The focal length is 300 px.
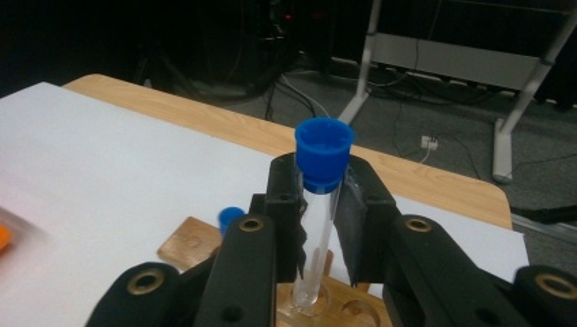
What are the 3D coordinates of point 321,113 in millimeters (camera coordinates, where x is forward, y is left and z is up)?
(1666, -191, 277)

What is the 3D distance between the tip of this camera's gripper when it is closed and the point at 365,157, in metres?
0.343

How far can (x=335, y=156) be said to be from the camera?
0.230ft

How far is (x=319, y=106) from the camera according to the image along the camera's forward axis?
172.3 centimetres

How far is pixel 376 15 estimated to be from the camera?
1.424m

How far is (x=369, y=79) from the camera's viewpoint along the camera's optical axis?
1.951m

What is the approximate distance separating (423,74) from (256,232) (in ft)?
7.143

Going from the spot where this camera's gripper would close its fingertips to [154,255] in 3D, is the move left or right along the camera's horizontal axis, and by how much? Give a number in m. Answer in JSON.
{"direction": "left", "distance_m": 0.141}

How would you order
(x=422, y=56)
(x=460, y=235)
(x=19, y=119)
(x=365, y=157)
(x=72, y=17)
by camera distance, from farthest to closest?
(x=422, y=56)
(x=72, y=17)
(x=19, y=119)
(x=365, y=157)
(x=460, y=235)

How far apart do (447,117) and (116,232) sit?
172.0cm

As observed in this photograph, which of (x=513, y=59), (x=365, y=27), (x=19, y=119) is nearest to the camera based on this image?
(x=19, y=119)

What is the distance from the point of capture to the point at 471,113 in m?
1.658

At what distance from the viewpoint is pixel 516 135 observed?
150.9 cm

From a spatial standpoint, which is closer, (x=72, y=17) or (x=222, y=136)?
(x=222, y=136)

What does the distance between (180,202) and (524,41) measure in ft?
6.323

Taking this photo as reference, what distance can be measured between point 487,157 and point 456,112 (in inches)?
15.38

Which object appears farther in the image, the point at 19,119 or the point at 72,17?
the point at 72,17

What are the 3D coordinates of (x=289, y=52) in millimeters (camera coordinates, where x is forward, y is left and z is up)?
(2027, -9, 758)

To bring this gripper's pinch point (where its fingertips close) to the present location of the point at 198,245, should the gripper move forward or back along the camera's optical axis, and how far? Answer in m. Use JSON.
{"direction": "forward", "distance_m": 0.090}

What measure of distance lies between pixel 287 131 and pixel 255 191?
0.524 feet

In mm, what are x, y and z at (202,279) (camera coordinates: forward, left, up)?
(62, 18, -24)

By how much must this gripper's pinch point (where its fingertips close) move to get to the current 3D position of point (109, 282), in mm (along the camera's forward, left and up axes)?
(158, 173, -104)

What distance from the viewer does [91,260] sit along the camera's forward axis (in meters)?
0.287

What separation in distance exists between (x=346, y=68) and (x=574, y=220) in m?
1.508

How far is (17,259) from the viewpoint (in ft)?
0.944

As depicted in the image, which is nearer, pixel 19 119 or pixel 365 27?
pixel 19 119

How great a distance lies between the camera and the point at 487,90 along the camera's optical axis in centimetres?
182.5
